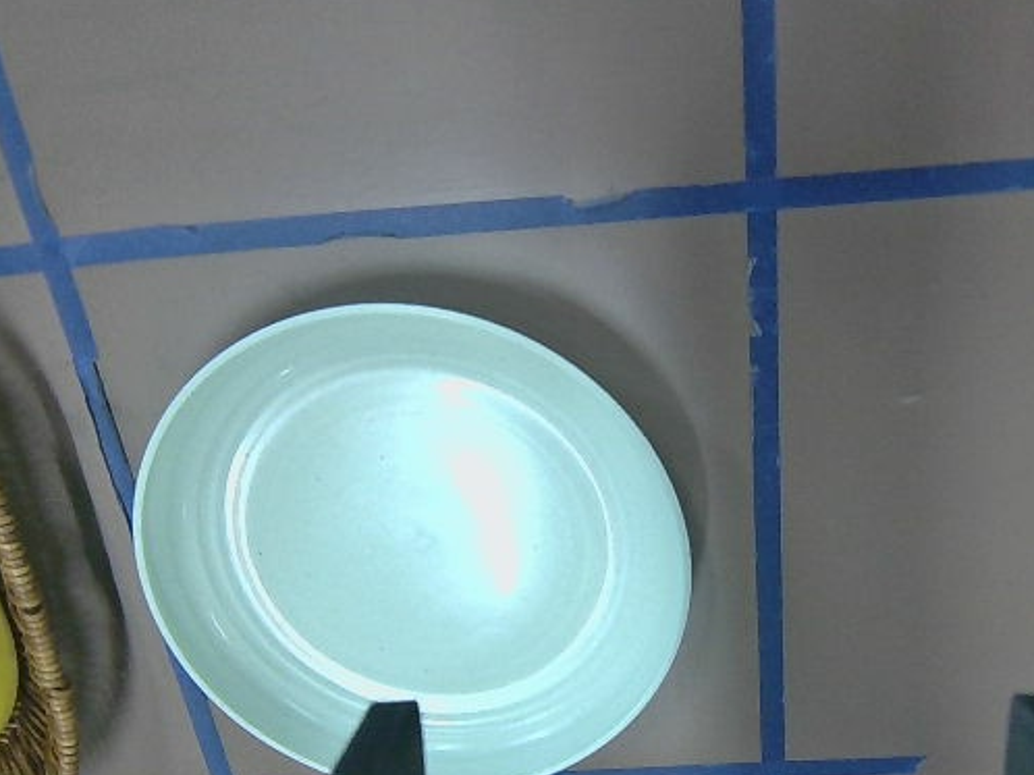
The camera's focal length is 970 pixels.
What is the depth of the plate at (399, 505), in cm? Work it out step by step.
True size ≈ 19.5 cm
Edges: (138, 493), (688, 599)
Size in the image = √((688 − 138)² + (599 − 493)²) = 560 px
Depth = focal length × true size ÷ size in the image = 970 × 19.5 ÷ 560 = 33.8 cm
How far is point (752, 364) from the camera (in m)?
0.332
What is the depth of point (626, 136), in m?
0.302
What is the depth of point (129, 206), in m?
0.316
